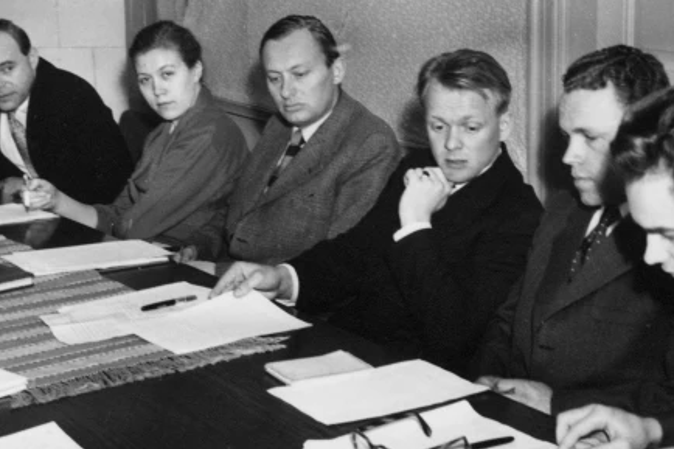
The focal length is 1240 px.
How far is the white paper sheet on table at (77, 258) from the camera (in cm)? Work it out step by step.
Edge pixels: (13, 265), (165, 249)
True size ≈ 35.8 cm
Size in the image = √((165 - 13)² + (265 - 249)²) = 153 px
Depth = focal length · true size / size in the image = 1240 · 35.8 / 153 = 290.1 cm
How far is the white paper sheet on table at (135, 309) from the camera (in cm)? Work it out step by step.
Edge pixels: (45, 324), (209, 290)
True size ≈ 33.1 cm
Size in the image = √((209 - 45)² + (324 - 290)²) = 167 px
Depth = focal length · true size / size in the image = 1240 · 33.1 / 167 = 245.8 cm
